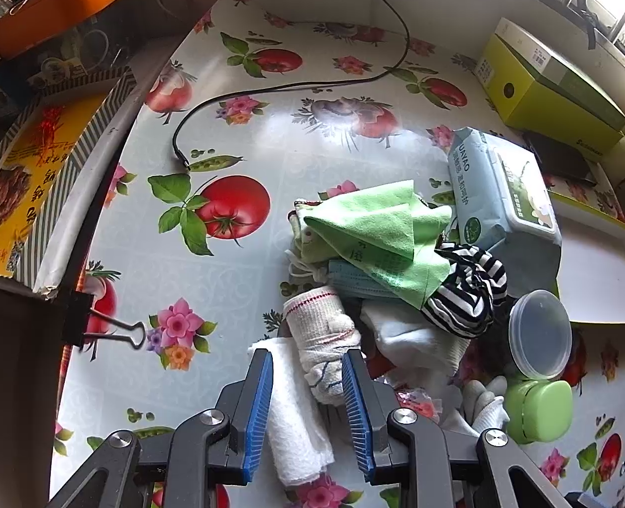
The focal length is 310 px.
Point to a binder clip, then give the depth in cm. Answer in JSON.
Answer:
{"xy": [78, 318], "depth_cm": 21.6}

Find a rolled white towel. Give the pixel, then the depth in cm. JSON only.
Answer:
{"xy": [297, 425], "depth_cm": 17.7}

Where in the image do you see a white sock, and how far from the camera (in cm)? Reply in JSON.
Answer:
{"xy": [411, 340], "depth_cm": 18.7}

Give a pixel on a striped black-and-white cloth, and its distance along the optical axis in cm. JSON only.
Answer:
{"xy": [466, 290], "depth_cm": 17.9}

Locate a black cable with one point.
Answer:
(257, 91)

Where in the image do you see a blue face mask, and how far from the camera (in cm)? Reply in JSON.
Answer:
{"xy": [356, 285], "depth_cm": 21.8}

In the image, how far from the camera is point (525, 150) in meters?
0.262

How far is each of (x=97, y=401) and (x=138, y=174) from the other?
0.727 ft

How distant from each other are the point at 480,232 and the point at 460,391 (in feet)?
0.445

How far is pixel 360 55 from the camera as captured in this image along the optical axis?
1.304 ft

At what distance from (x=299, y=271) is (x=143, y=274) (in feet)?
0.445

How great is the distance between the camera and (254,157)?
0.293 meters

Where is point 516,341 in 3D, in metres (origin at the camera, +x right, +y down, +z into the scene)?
(0.148, 0.059, 0.180)

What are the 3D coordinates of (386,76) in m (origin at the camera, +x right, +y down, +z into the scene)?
(0.106, -0.254, 0.377)

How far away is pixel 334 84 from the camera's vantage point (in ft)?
1.164

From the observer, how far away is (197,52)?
0.317 meters

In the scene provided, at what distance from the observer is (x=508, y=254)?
0.730 ft

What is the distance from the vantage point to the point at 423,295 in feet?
0.620

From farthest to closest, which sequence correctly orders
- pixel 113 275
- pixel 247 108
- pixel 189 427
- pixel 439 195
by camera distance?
pixel 247 108 → pixel 439 195 → pixel 113 275 → pixel 189 427

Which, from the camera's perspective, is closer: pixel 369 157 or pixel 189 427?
pixel 189 427

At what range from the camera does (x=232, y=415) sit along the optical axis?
79 mm

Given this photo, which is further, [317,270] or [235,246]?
[235,246]

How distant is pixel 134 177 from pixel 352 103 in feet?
0.856
